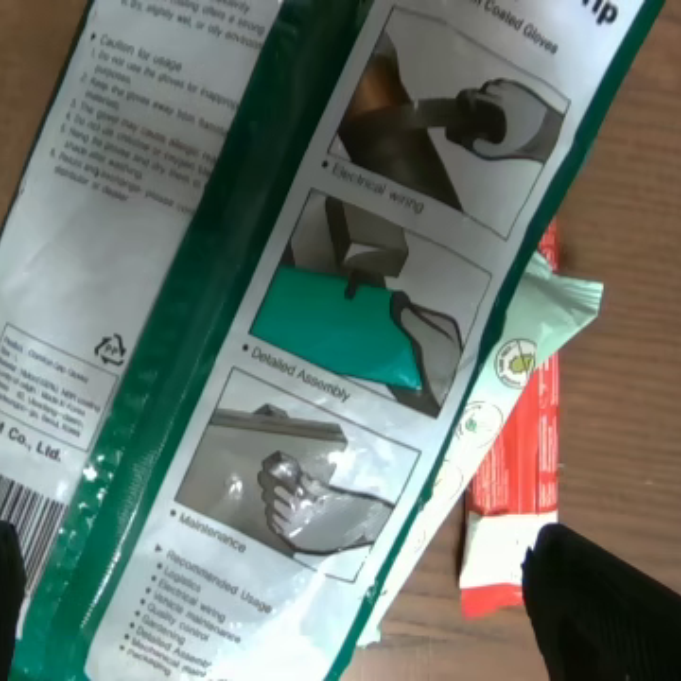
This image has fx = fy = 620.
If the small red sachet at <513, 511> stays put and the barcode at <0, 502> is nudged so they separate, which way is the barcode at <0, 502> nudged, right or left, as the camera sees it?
Left.
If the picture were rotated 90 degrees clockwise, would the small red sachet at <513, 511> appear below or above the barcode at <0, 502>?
Below.
